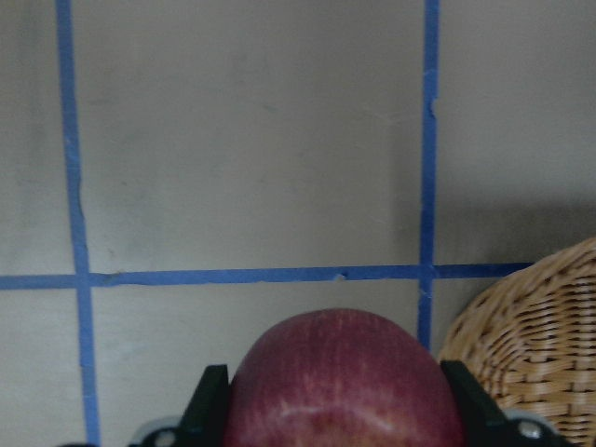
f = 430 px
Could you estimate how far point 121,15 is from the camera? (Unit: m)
About 0.277 m
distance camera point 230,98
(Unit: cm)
About 28.6 cm
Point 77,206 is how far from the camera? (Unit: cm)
About 29.1 cm
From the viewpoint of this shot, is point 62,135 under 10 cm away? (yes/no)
No
